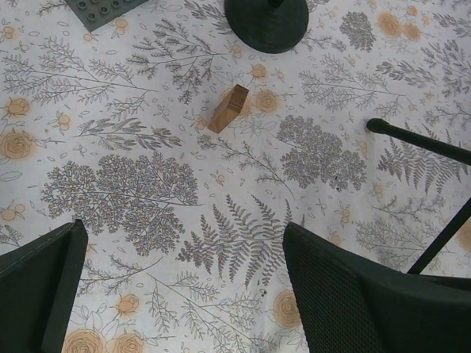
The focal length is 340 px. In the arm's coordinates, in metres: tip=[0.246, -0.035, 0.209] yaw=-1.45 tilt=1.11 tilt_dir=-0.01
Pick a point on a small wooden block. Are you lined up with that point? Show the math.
Small wooden block: pixel (228, 109)
Going straight down, the gripper lands at: (131, 243)
Error right in the picture ≈ 0.081 m
Error up in the picture ≈ 0.127 m
Picture right, in the arm's axes = (cos(yaw), sin(yaw)) = (cos(-1.45), sin(-1.45)) = (0.121, -0.993)
Picture up, in the arm's axes = (-sin(yaw), cos(yaw)) = (0.993, 0.121)
Move = error right · picture right + error up · picture up = 0.081 · (0.121, -0.993) + 0.127 · (0.993, 0.121) = (0.136, -0.065) m
Goal = tip + move = (0.246, -0.035) + (0.136, -0.065) = (0.382, -0.100) m
Distance to move = √(0.136² + (-0.065)²) = 0.151 m
Lined up (within 0.02 m)? 0.151 ≥ 0.02, so no
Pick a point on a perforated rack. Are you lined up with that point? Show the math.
Perforated rack: pixel (97, 5)
Going straight down, the gripper lands at: (131, 243)
Error right in the picture ≈ -0.050 m
Error up in the picture ≈ 0.255 m
Picture right, in the arm's axes = (cos(yaw), sin(yaw)) = (cos(-1.45), sin(-1.45)) = (0.121, -0.993)
Picture up, in the arm's axes = (-sin(yaw), cos(yaw)) = (0.993, 0.121)
Move = error right · picture right + error up · picture up = -0.050 · (0.121, -0.993) + 0.255 · (0.993, 0.121) = (0.247, 0.081) m
Goal = tip + move = (0.246, -0.035) + (0.247, 0.081) = (0.493, 0.046) m
Distance to move = √(0.247² + 0.081²) = 0.260 m
Lined up (within 0.02 m)? 0.260 ≥ 0.02, so no
